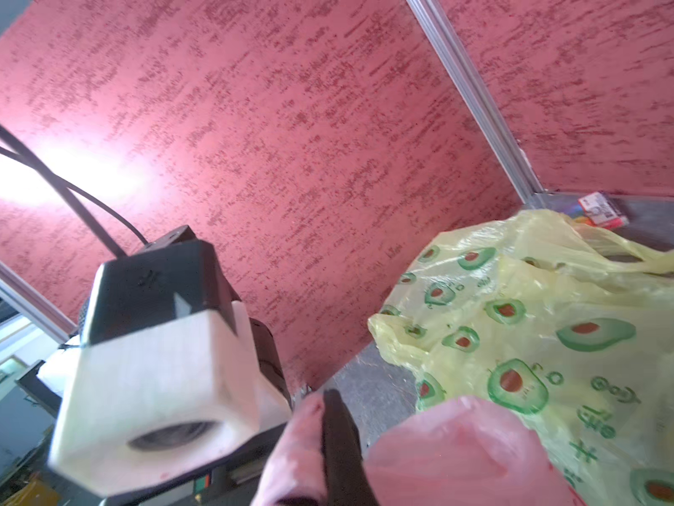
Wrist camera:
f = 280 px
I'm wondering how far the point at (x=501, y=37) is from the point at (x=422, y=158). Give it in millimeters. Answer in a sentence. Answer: I'd say 237 millimeters.
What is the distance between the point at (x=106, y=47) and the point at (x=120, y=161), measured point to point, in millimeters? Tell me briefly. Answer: 197 millimeters
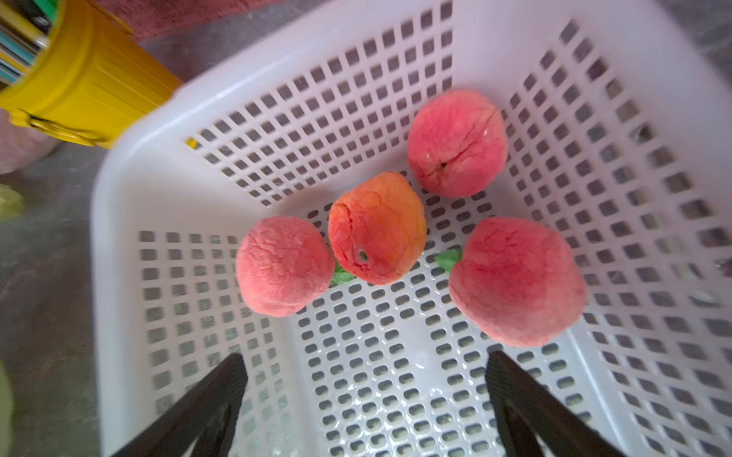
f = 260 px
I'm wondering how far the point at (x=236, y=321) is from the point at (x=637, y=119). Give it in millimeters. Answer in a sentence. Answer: I'd say 238 millimeters.
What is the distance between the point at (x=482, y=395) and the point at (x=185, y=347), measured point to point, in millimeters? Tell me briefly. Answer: 192 millimeters
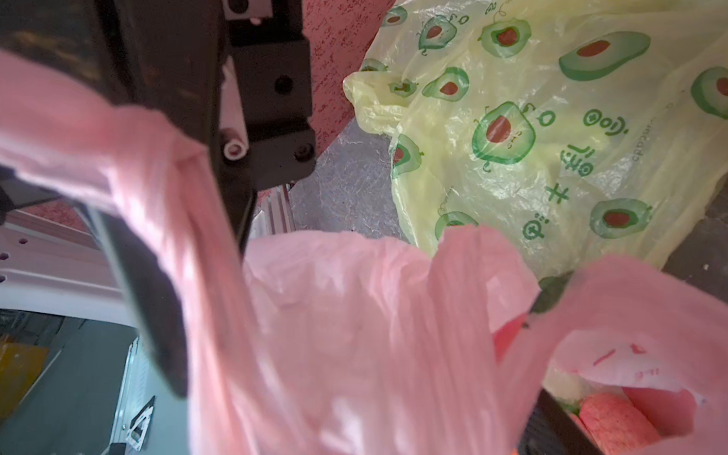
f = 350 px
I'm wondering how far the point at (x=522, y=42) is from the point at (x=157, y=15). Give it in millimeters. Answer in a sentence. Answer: I'd say 342 millimeters.
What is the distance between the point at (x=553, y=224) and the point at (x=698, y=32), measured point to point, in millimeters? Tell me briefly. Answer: 178 millimeters
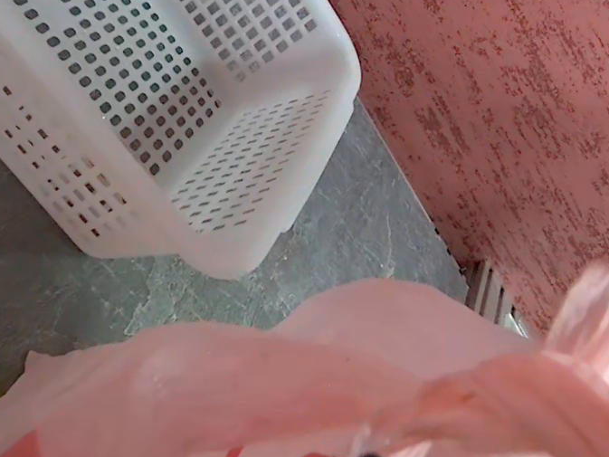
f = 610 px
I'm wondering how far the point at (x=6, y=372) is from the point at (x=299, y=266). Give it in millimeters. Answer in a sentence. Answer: I'd say 240 millimeters.
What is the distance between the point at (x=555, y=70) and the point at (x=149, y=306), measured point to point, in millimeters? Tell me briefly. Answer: 513 millimeters
